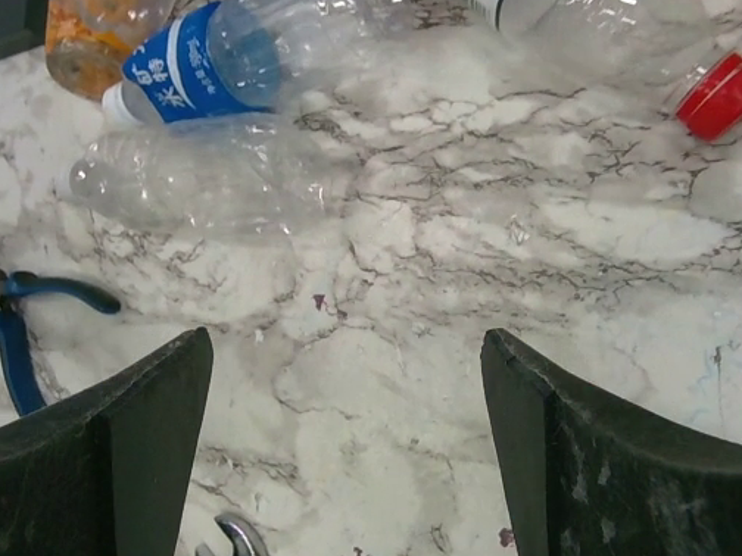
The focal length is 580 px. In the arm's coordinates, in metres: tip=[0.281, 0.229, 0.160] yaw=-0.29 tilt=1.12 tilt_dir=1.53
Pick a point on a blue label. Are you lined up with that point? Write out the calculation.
Blue label: pixel (171, 65)
Spot straight below the gripper: (498, 358)
Error right in the image ≈ -0.155 m
Error up in the image ≈ 0.162 m
Image right, in the arm's axes = (cos(yaw), sin(yaw)) = (cos(-0.29), sin(-0.29)) = (0.958, -0.286)
Image up, in the arm's axes = (-sin(yaw), cos(yaw)) = (0.286, 0.958)
Move = error right · image right + error up · image up = -0.155 · (0.958, -0.286) + 0.162 · (0.286, 0.958) = (-0.102, 0.200) m
Target = tip + move = (0.281, 0.229) + (-0.102, 0.200) = (0.179, 0.429) m
Distance to move = √((-0.102)² + 0.200²) = 0.225 m
Lined up (within 0.02 m)? 0.225 ≥ 0.02, so no
